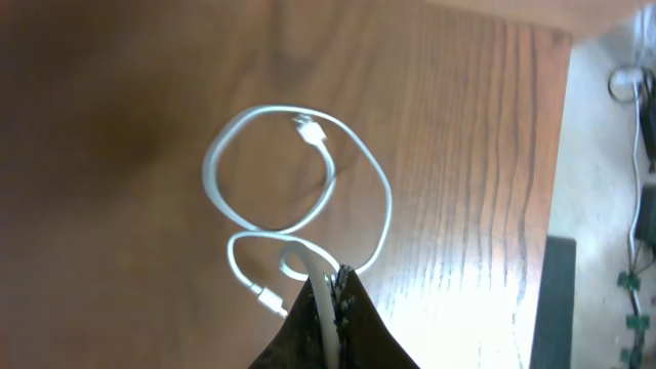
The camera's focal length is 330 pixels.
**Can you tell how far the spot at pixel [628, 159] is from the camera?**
Somewhere near 117.8 centimeters.

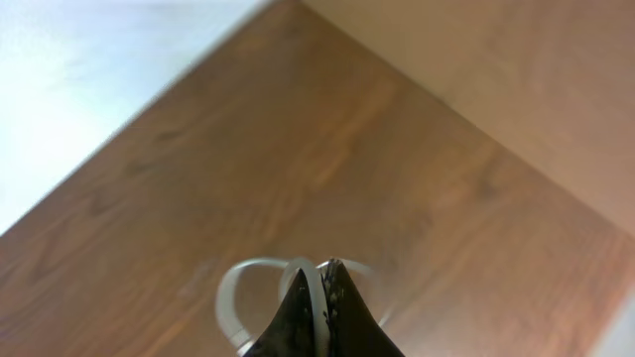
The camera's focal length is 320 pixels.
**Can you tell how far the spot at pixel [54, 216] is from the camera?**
Somewhere near 56.5 centimeters.

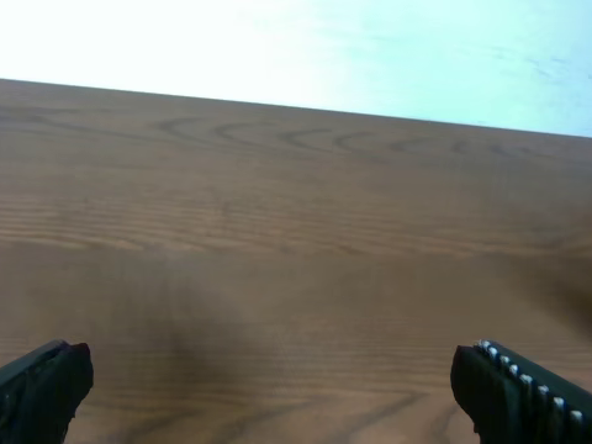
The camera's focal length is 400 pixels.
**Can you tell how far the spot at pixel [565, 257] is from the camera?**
Somewhere near 60.7 centimeters.

